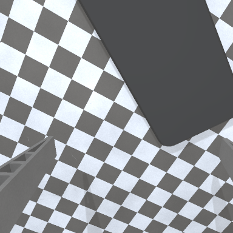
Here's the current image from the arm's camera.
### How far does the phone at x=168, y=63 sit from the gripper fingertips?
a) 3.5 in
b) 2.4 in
b)

